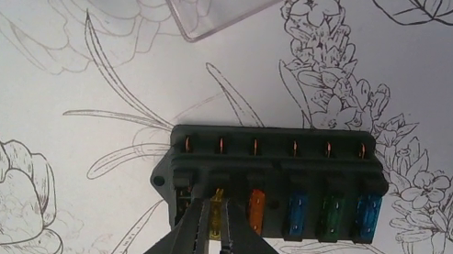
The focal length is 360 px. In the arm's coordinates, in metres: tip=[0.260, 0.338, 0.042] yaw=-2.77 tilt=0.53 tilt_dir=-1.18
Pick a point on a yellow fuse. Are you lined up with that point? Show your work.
Yellow fuse: pixel (216, 205)
Going straight down, the gripper lands at: (208, 175)
Gap right in the image ≈ 0.005 m
Gap up in the image ≈ 0.007 m, ignoring height (the point only appears below the landing spot because of the viewpoint)
Image right, in the arm's axes = (cos(yaw), sin(yaw)) = (cos(-2.77), sin(-2.77)) = (-0.932, -0.363)
Image up, in the arm's axes = (-sin(yaw), cos(yaw)) = (0.363, -0.932)
Move = gap right × image right + gap up × image up = 0.005 × (-0.932, -0.363) + 0.007 × (0.363, -0.932) = (-0.002, -0.008) m
Goal = tip + move = (0.260, 0.338) + (-0.002, -0.008) = (0.258, 0.330) m
Length of the move = √((-0.002)² + (-0.008)²) = 0.008 m
Lined up (within 0.02 m)? 0.008 < 0.02, so yes
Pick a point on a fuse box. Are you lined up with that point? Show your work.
Fuse box: pixel (276, 165)
Going straight down, the gripper lands at: (208, 175)
Gap right in the image ≈ 0.030 m
Gap up in the image ≈ 0.014 m
Image right, in the arm's axes = (cos(yaw), sin(yaw)) = (cos(-2.77), sin(-2.77)) = (-0.932, -0.363)
Image up, in the arm's axes = (-sin(yaw), cos(yaw)) = (0.363, -0.932)
Move = gap right × image right + gap up × image up = 0.030 × (-0.932, -0.363) + 0.014 × (0.363, -0.932) = (-0.023, -0.024) m
Goal = tip + move = (0.260, 0.338) + (-0.023, -0.024) = (0.237, 0.314) m
Length of the move = √((-0.023)² + (-0.024)²) = 0.033 m
Lined up (within 0.02 m)? 0.033 ≥ 0.02, so no
